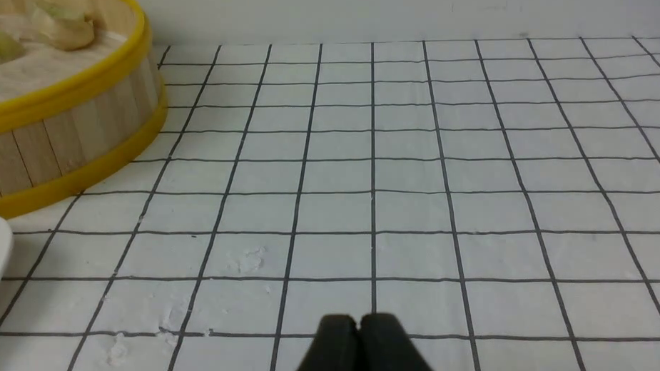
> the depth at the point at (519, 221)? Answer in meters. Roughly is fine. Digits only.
0.39
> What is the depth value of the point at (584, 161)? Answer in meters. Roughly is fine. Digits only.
0.44
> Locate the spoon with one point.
Not found.
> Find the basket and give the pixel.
(8, 148)
